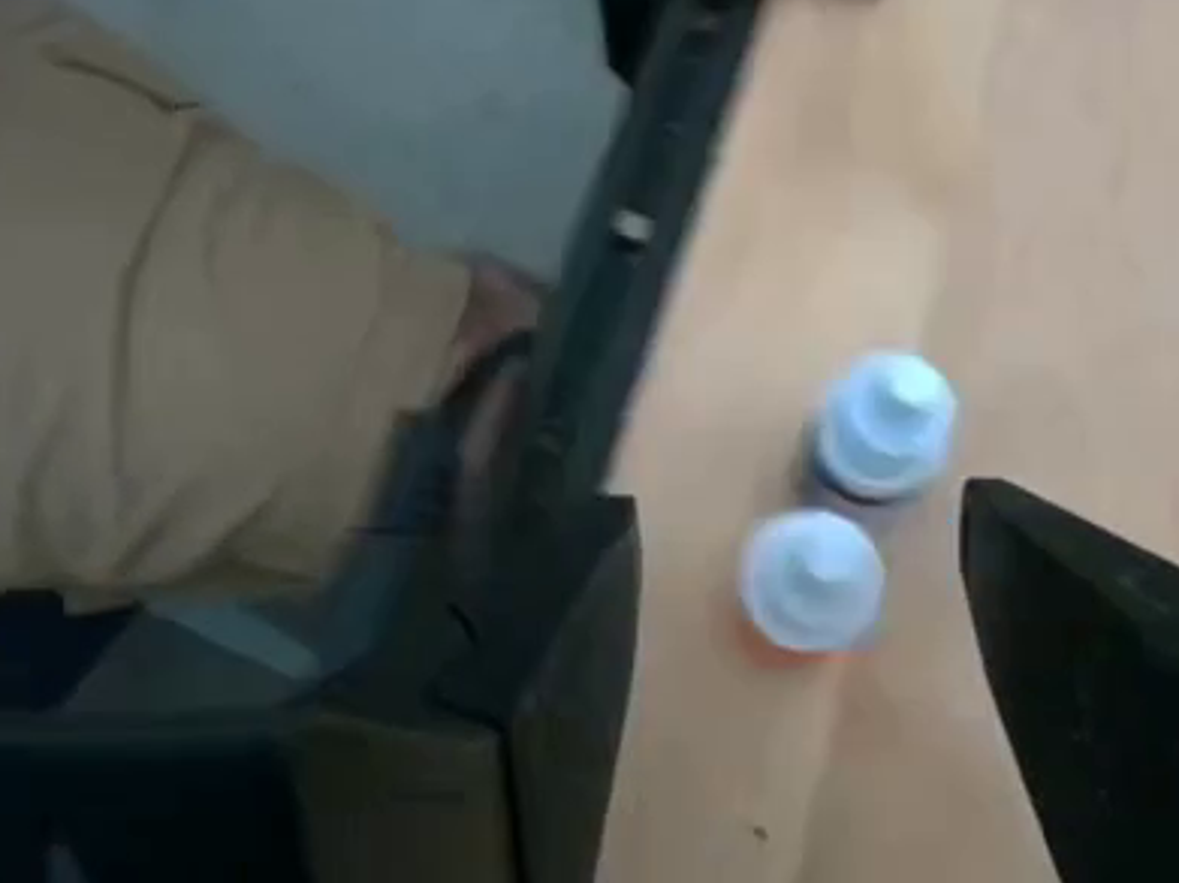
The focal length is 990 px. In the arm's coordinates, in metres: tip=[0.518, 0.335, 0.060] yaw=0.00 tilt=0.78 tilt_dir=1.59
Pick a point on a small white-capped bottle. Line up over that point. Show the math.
Small white-capped bottle: at (891, 408)
Going straight down, the gripper lands at: (803, 523)
Error right in the picture: about 0.011 m
Error up in the picture: about 0.014 m
Picture right, in the arm's axes = (cos(yaw), sin(yaw)) = (cos(0.00), sin(0.00)) = (1.000, 0.000)
Picture up, in the arm's axes = (-sin(yaw), cos(yaw)) = (0.000, 1.000)
Move = error right * picture right + error up * picture up = 0.011 * (1.000, 0.000) + 0.014 * (0.000, 1.000) = (0.011, 0.014) m
New position = tip + move = (0.518, 0.335) + (0.011, 0.014) = (0.529, 0.349) m
Distance to move = sqrt(0.011^2 + 0.014^2) = 0.018 m
Lined up to begin with (within 0.02 m)? 0.018 < 0.02, so yes
